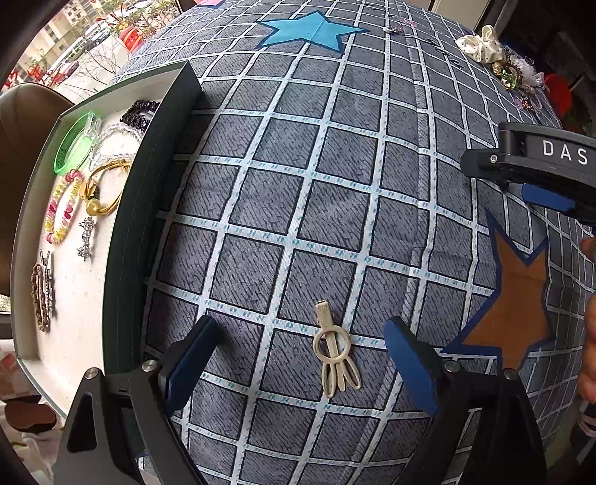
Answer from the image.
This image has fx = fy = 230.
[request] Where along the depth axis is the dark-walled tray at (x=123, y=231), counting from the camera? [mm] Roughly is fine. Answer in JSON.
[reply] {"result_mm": 97}
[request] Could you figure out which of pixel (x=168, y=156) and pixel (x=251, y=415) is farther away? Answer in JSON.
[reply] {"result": "pixel (x=168, y=156)"}
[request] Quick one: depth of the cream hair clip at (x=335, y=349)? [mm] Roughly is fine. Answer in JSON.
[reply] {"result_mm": 112}
